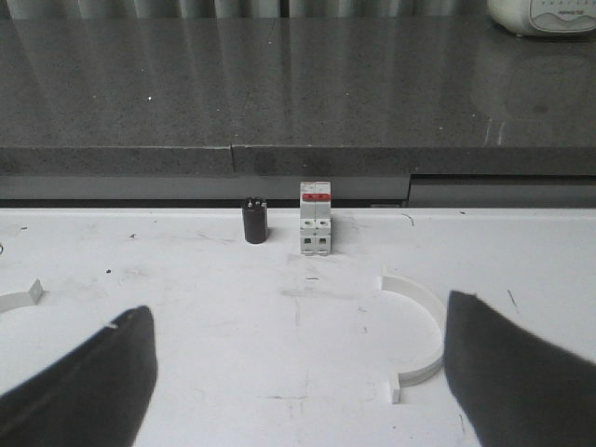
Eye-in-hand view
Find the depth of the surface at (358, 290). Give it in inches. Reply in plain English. Looks like 19.5 inches.
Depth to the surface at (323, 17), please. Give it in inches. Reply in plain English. 40.9 inches, roughly.
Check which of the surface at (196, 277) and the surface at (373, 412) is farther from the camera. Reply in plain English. The surface at (196, 277), I'd say.
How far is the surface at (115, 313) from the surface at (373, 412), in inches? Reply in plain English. It comes to 10.8 inches.
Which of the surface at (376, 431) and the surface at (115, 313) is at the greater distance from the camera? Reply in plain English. The surface at (115, 313) sits farther back.
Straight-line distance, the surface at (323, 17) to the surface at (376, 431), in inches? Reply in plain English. It's about 35.8 inches.
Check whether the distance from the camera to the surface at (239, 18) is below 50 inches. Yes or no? yes
